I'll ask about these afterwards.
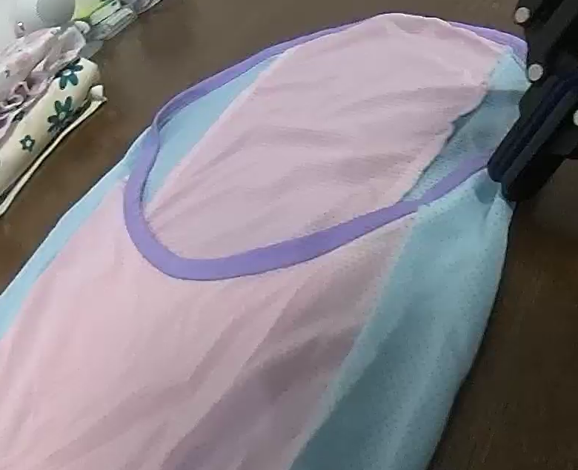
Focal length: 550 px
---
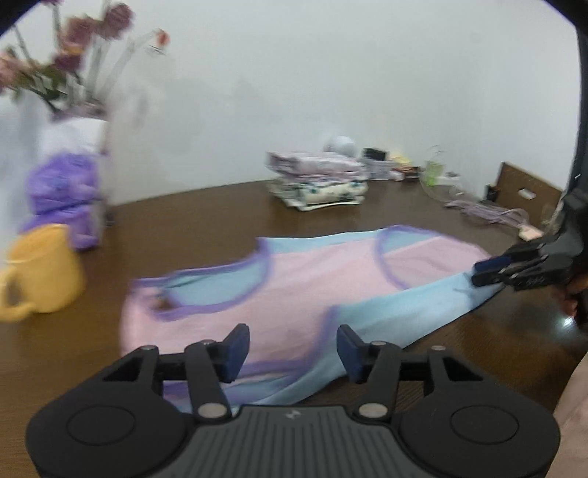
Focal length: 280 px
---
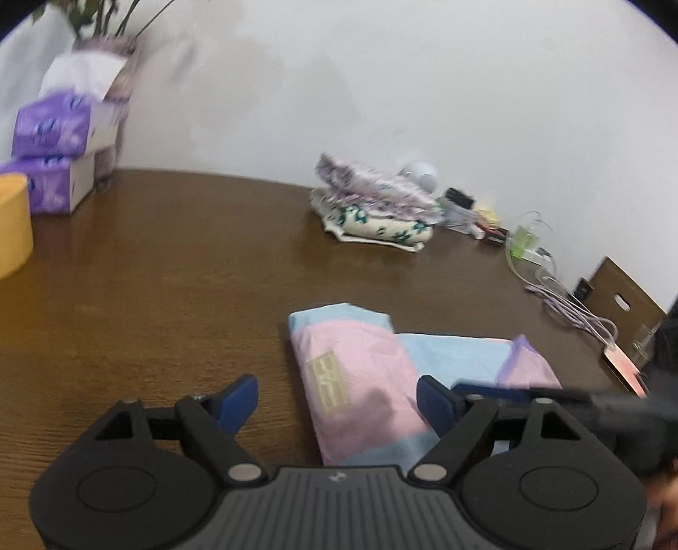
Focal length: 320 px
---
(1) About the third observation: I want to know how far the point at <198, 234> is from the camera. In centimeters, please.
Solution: About 33.6 cm
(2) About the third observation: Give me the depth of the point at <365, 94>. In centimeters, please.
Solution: About 54.0 cm
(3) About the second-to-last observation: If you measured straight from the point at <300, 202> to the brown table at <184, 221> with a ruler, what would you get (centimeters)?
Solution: About 22.2 cm
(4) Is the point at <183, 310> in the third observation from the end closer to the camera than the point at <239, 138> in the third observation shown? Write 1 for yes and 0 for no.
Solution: 1
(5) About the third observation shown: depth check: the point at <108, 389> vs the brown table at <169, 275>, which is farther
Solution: The brown table at <169, 275>
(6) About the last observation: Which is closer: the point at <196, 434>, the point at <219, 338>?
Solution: The point at <196, 434>
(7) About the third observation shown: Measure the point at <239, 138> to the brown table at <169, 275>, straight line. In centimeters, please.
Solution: About 38.6 cm
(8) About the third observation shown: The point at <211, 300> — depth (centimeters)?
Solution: About 26.0 cm
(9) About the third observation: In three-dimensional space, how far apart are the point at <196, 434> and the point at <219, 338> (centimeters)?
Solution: About 16.8 cm
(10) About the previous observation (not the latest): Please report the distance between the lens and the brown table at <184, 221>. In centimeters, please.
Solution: About 45.3 cm
